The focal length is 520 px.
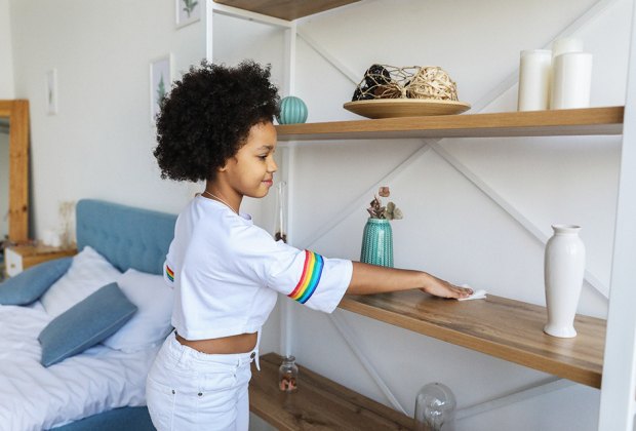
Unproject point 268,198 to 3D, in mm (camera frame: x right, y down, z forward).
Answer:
(-208, -71, 2186)

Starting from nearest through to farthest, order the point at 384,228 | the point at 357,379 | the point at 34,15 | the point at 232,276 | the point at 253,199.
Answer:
the point at 232,276 < the point at 384,228 < the point at 357,379 < the point at 253,199 < the point at 34,15

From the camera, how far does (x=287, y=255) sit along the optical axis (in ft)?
3.88

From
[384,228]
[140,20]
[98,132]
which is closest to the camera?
[384,228]

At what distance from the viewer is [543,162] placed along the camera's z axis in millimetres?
1301

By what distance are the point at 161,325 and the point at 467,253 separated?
1406 millimetres

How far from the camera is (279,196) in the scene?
1.85 meters

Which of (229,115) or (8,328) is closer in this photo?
(229,115)

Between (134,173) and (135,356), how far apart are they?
1280 mm

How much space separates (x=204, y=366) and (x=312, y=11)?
124 cm

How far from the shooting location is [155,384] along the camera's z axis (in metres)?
1.40

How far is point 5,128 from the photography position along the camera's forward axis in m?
4.56

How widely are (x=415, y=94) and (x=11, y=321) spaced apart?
234 cm

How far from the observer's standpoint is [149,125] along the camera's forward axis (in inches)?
115

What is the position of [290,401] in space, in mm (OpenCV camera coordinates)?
(-89, 609, 1711)

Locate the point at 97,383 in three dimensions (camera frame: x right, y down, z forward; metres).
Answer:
(-0.84, 0.64, 1.99)

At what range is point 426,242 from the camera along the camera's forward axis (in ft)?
5.21

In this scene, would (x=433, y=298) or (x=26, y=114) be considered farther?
(x=26, y=114)

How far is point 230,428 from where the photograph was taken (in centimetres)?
139

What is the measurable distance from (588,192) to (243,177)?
2.70 ft

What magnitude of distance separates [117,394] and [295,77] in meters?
1.40

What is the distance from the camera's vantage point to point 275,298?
1.39m

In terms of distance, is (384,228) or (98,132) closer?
(384,228)
